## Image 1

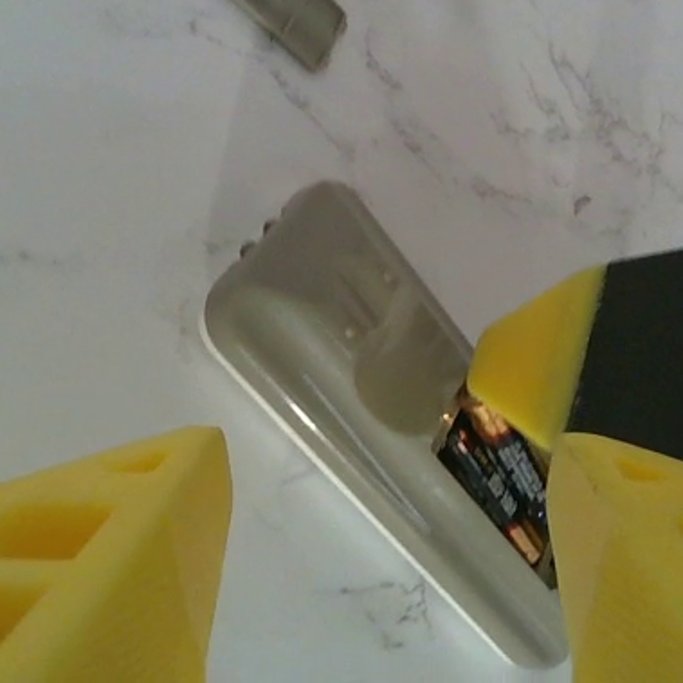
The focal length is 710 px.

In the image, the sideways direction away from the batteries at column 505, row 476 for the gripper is left.
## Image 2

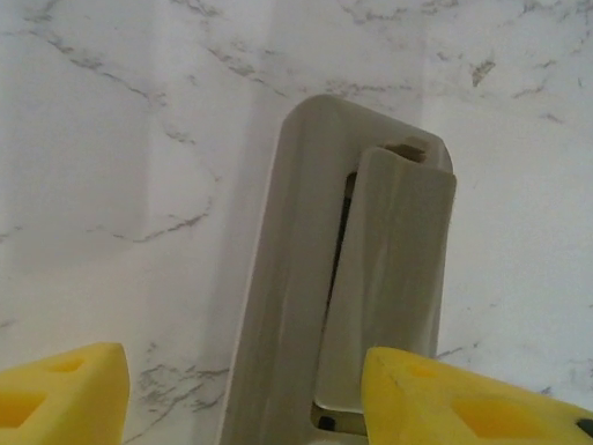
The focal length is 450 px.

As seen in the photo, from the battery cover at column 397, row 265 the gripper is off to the left.
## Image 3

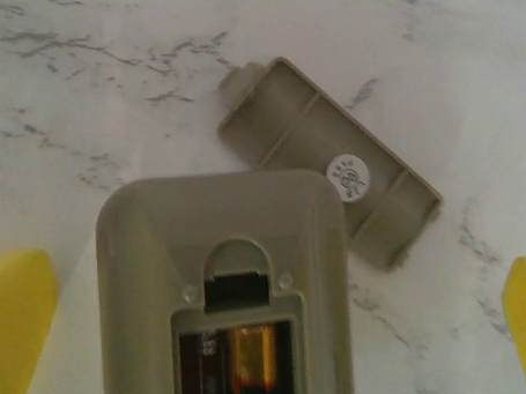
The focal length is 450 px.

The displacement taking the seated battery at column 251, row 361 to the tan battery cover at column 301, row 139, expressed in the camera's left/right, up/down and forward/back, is 10 mm right, 41 mm up and 25 mm forward.
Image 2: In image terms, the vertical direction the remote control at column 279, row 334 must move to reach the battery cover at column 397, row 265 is up.
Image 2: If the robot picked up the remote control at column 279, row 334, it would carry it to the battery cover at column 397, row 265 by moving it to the right in the frame.
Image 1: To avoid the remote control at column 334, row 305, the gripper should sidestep right.
